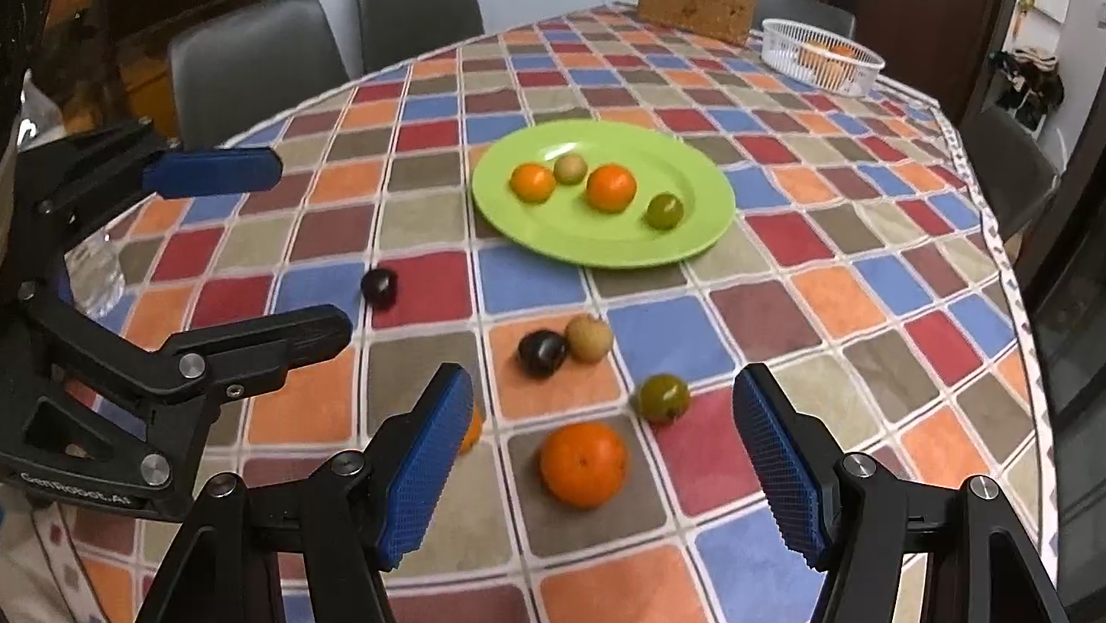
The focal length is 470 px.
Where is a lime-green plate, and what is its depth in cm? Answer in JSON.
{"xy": [696, 243], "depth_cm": 34.0}
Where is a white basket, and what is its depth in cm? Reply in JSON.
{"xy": [787, 44], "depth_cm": 76.0}
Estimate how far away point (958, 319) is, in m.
0.33
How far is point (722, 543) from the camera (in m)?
0.19
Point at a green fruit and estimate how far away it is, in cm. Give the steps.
Position in the image: (663, 397)
Opposite edges: (639, 416), (685, 382)
Size in the image = sqrt((685 - 639)**2 + (416 - 382)**2) = 57 px
True size ~ 3.0 cm
Distance = focal length * true size / size in the image = 470 * 3.0 / 57 = 24.7 cm
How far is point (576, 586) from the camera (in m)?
0.17
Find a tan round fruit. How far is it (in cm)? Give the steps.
Position in the image: (590, 339)
Opposite edges: (588, 314), (588, 365)
Size in the image = 365 - 314 = 51 px
True size ~ 2.9 cm
Distance = focal length * true size / size in the image = 470 * 2.9 / 51 = 26.7 cm
